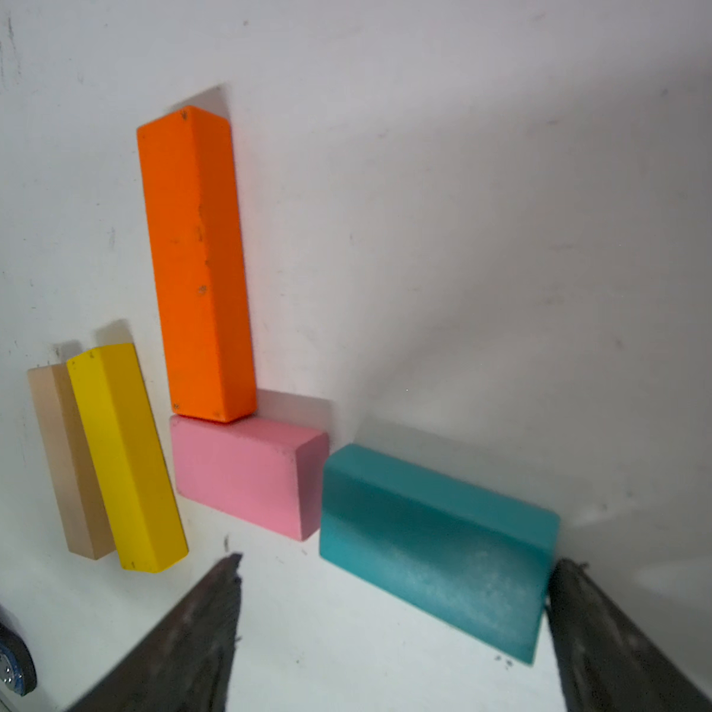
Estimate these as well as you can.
Query: Is the short teal block @ [438, 542] higher or lower than the gripper's aim point in the wrist camera, and by what distance? Answer in a sentence.
Result: The end-effector-frame vertical offset from the gripper line to the short teal block @ [438, 542] comes out to 1.2 centimetres up.
Query: Need to align with the short pink block @ [245, 478]: what's my horizontal and vertical correction? Answer in a sentence.
Result: The horizontal and vertical correction to target the short pink block @ [245, 478] is 4.7 centimetres to the left and 0.2 centimetres up.
Query: how far is the short teal block @ [438, 542] off the gripper centerline, left or right? Answer in a sentence.
Result: Relative to the jaws, the side-to-side position of the short teal block @ [438, 542] is 0.7 centimetres to the right.
Query: What is the remaining forward travel for the fingers to reach the short pink block @ [245, 478]? Answer in a sentence.
Result: Along the tool axis, the short pink block @ [245, 478] sits beyond the tool tip by 3.1 centimetres.
